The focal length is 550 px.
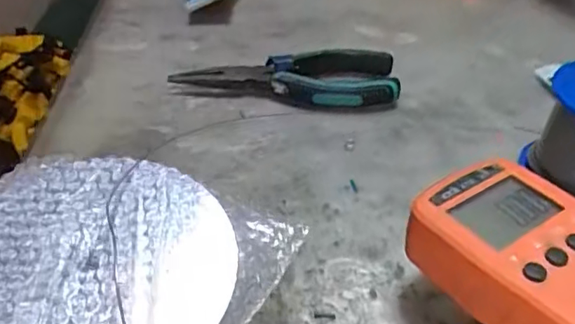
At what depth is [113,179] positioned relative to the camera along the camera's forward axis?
25.0cm

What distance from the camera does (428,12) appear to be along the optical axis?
0.52 m

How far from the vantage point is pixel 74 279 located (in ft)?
0.70

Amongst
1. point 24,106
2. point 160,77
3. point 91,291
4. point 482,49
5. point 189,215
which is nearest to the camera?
point 91,291

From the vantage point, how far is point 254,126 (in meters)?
0.37

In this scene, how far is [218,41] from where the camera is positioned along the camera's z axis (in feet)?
1.55

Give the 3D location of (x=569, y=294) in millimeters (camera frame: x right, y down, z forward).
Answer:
(103, 49, 203)

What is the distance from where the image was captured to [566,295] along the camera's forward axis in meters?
0.20

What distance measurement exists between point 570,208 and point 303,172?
0.501 ft

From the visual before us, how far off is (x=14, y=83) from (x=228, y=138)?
1118 mm

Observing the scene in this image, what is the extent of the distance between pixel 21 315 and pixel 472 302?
6.87 inches

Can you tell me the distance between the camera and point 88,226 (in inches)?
9.19

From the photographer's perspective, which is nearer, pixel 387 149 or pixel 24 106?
pixel 387 149

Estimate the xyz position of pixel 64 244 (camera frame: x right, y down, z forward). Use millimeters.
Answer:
(-91, 34, 225)

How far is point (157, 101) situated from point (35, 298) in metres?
0.20

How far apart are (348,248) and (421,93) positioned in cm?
16.3

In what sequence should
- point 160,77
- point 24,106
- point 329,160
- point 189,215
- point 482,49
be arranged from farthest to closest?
point 24,106 → point 482,49 → point 160,77 → point 329,160 → point 189,215

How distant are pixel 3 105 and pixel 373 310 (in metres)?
1.26

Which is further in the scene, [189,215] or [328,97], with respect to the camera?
[328,97]

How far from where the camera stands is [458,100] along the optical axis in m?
0.40

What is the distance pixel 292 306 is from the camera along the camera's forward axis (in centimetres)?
26.7

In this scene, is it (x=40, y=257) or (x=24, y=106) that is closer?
(x=40, y=257)

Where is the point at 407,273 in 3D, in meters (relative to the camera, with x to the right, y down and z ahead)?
(0.061, 0.057, 0.283)
